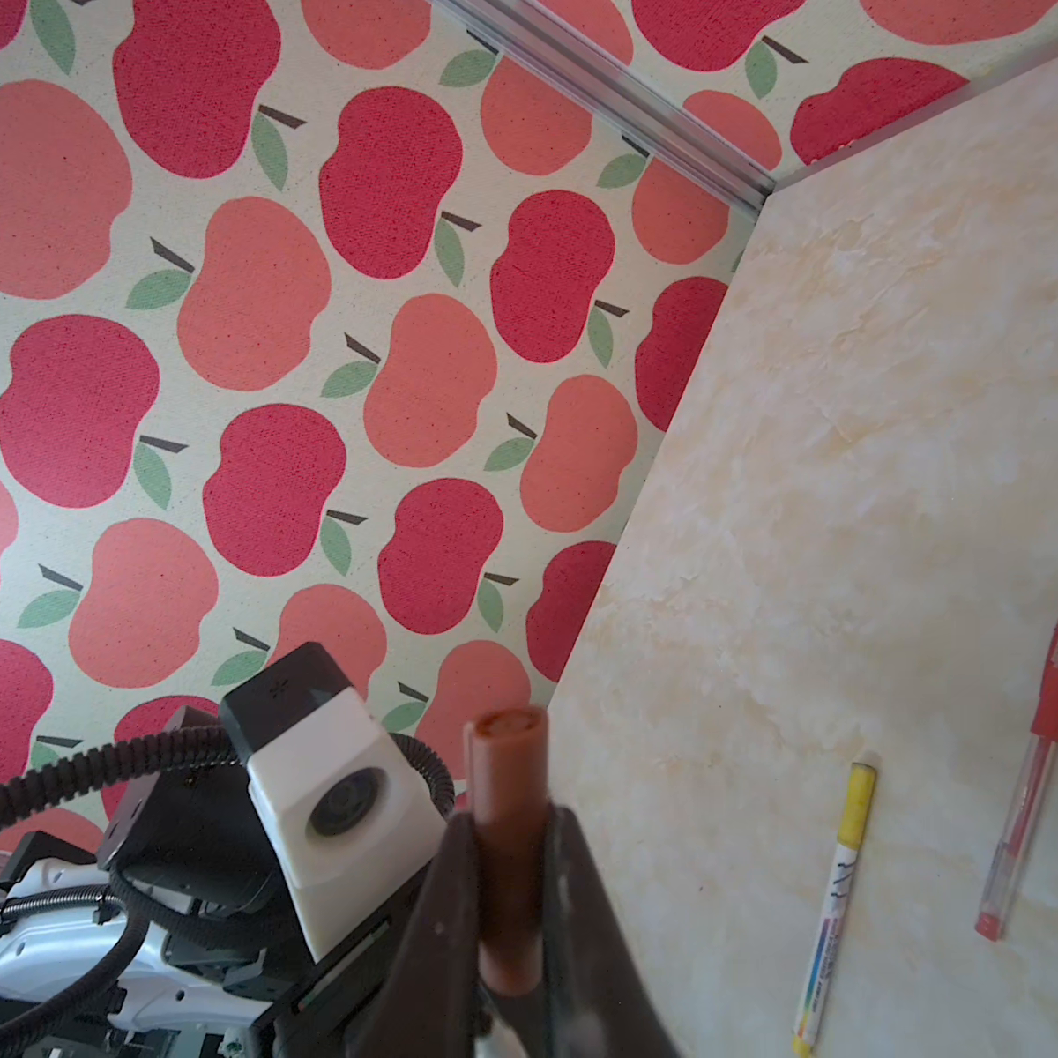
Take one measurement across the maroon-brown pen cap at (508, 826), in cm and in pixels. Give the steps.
Physical span ≈ 4.1 cm
Edge pixels: (506, 708), (513, 996)
Span in pixels = √((513 - 506)² + (996 - 708)²) = 288 px
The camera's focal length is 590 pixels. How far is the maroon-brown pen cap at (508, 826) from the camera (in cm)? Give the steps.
Distance from the camera = focal length · physical span / span in pixels = 590 · 4.1 / 288 = 8.4 cm
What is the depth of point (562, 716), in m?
0.669
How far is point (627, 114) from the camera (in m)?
0.671
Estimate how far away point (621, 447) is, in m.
0.750
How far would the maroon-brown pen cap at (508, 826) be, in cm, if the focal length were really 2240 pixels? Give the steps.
Distance from the camera = focal length · physical span / span in pixels = 2240 · 4.1 / 288 = 31.9 cm
